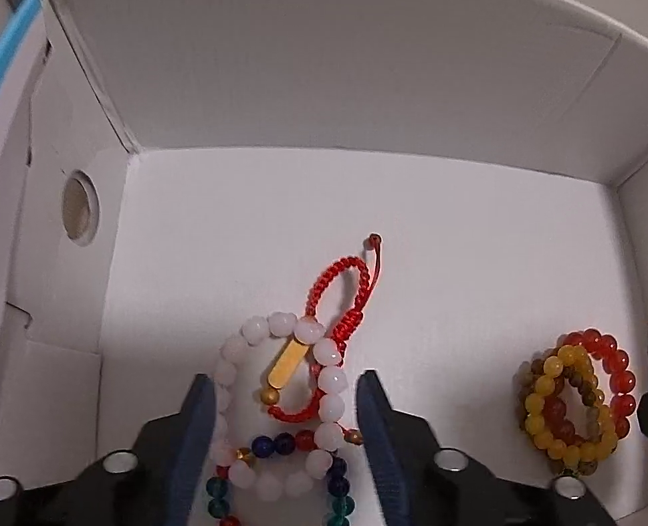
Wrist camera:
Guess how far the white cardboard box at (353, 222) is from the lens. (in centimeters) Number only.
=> 20.6
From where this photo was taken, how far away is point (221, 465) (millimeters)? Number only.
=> 155
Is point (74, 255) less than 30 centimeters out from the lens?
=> Yes
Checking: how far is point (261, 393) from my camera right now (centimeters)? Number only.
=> 16.4
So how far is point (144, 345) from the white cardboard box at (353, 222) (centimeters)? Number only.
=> 11.8
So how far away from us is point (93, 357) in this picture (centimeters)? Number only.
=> 16.2
